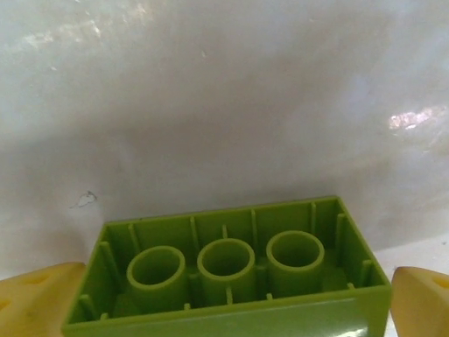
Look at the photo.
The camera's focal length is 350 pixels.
range to the green container at pixel (x=277, y=281) from gripper tips: 18 mm.
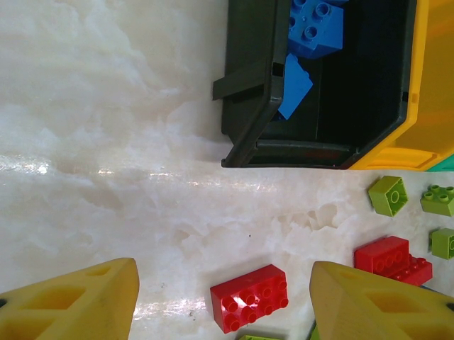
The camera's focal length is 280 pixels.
range to the red lego at pixel (x=252, y=295) from gripper tips: 146 mm.
